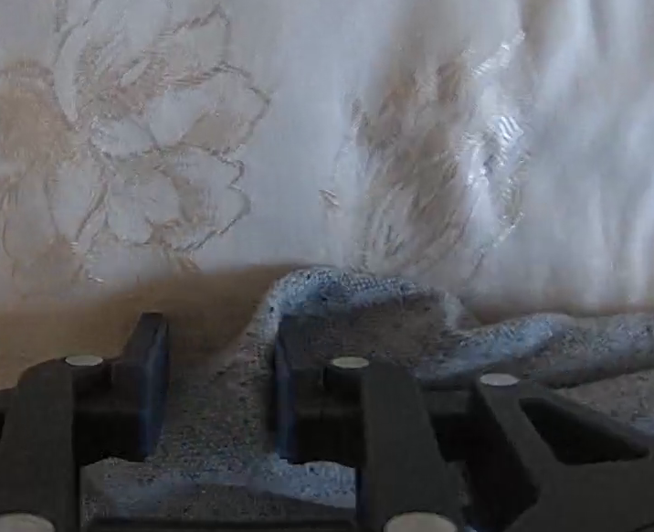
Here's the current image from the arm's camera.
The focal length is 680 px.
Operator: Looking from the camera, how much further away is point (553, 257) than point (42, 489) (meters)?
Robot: 0.097 m
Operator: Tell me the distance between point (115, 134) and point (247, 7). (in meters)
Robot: 0.042 m
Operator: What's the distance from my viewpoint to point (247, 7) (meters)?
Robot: 0.148 m
